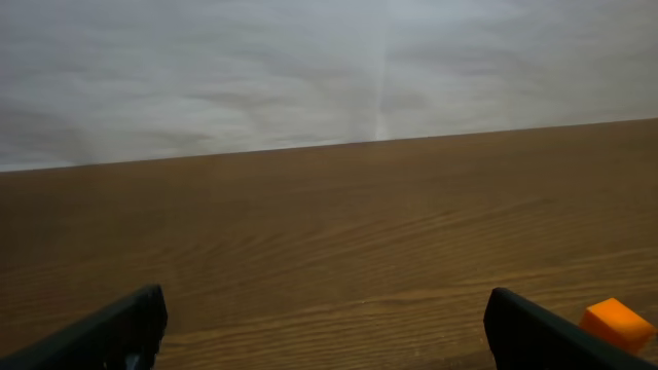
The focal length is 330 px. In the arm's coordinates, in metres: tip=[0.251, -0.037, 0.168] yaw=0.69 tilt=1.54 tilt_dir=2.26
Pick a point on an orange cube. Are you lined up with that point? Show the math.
Orange cube: at (617, 324)
Going straight down, the gripper lands: below the picture
Offset right in the picture ≈ 0.189 m
Offset up in the picture ≈ 0.093 m
Picture right, in the arm's axes = (cos(yaw), sin(yaw)) = (cos(0.69), sin(0.69)) = (0.771, 0.637)
Picture up, in the arm's axes = (-sin(yaw), cos(yaw)) = (-0.637, 0.771)
Move = offset right × picture right + offset up × picture up = 0.189 × (0.771, 0.637) + 0.093 × (-0.637, 0.771) = (0.086, 0.192) m
New position = tip + move = (0.251, -0.037) + (0.086, 0.192) = (0.337, 0.155) m
Length of the move = √(0.086² + 0.192²) = 0.210 m
Lined up (within 0.02 m)? 0.210 ≥ 0.02, so no
